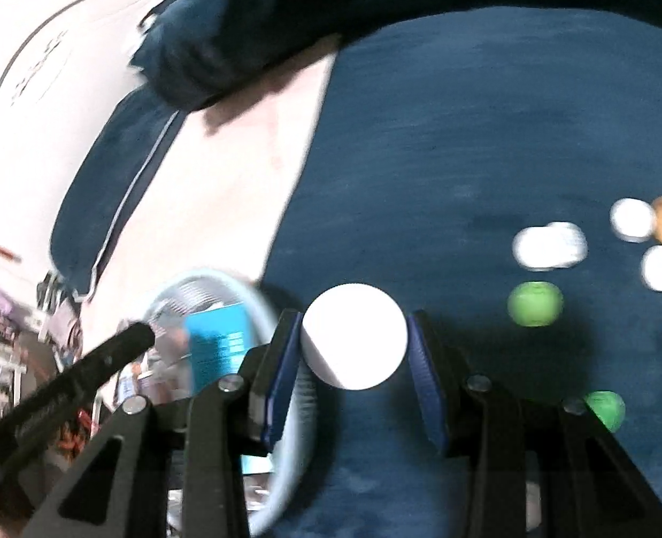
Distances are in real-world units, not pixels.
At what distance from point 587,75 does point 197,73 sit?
0.502 meters

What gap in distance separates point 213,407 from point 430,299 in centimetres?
19.4

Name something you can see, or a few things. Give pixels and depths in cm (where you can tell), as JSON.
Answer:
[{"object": "plain white cap", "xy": [353, 344], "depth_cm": 11.3}, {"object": "caps", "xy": [535, 304], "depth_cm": 18.3}, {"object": "basket", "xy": [269, 314]}, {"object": "blue blanket", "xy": [462, 143], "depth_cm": 26.3}]

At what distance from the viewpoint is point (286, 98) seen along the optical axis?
0.455 metres

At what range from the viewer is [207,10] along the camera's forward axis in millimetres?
299

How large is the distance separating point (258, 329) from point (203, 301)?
116mm

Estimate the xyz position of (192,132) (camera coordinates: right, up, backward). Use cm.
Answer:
(-30.3, 28.8, -62.2)

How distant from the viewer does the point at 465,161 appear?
25.6 centimetres

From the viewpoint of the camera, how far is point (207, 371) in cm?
21.7

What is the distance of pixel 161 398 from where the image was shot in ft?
0.700

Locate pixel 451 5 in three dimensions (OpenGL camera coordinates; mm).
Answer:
(157, 352, -315)

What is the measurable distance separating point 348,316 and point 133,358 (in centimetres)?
13.2

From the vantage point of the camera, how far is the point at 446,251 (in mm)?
242

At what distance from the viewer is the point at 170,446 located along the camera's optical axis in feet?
0.229

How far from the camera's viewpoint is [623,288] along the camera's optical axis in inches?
6.00

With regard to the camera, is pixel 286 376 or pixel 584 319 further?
pixel 584 319

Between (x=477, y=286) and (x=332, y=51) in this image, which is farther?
(x=332, y=51)

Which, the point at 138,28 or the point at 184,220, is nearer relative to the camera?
the point at 184,220
